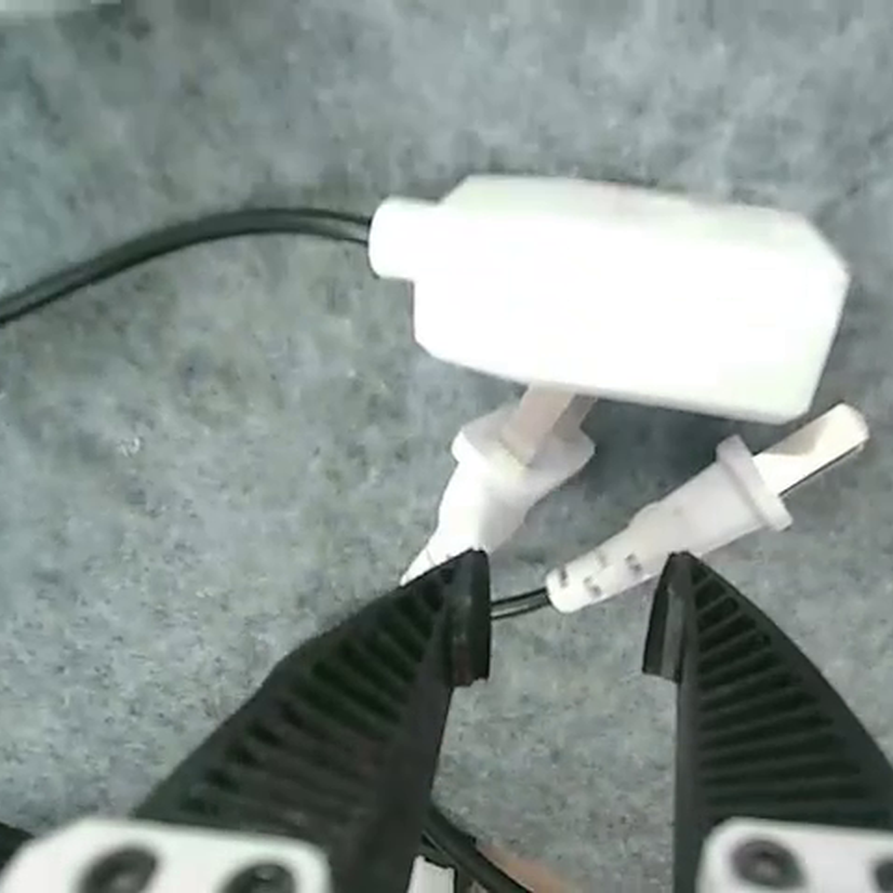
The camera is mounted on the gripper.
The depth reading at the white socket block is 3.8 inches.
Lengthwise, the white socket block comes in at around 2.3 inches.
